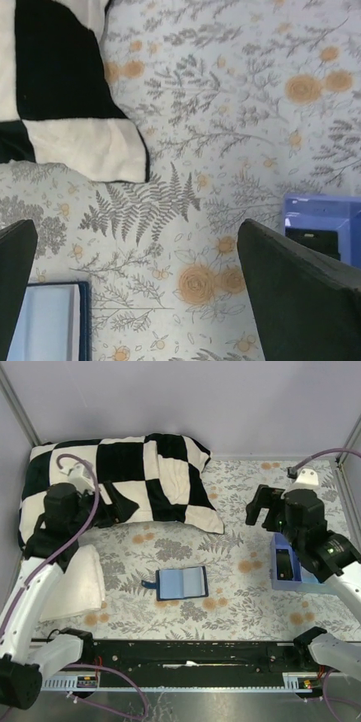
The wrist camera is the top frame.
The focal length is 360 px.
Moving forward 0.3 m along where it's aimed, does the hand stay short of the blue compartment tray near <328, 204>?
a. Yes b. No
b.
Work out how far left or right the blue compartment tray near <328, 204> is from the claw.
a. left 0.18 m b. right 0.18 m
b.
